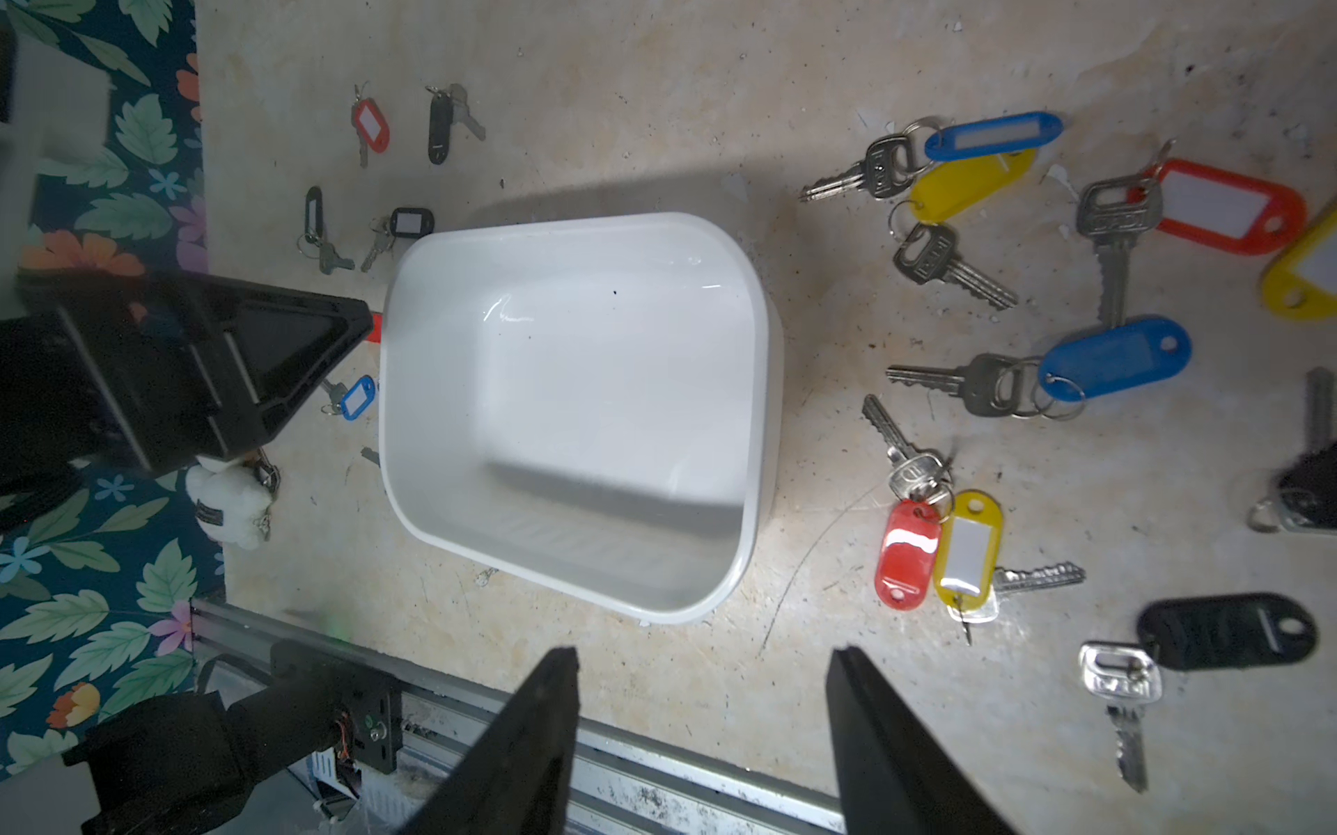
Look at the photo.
**Question:** If a banner gradually covered the image from the top down, which of the plastic tag located at (1135, 355) or the red-tagged key located at (902, 581) would be hidden first? Return JSON.
**Answer:** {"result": "the plastic tag"}

**Question:** Would turning the camera left swing it away from or toward the plastic tag located at (1135, 355)? Return JSON.
**Answer:** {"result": "away from"}

**Question:** Would nudging the plastic tag located at (1135, 355) leftward in the camera's view give it more room from the red-tagged key located at (902, 581)? Return JSON.
**Answer:** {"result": "no"}

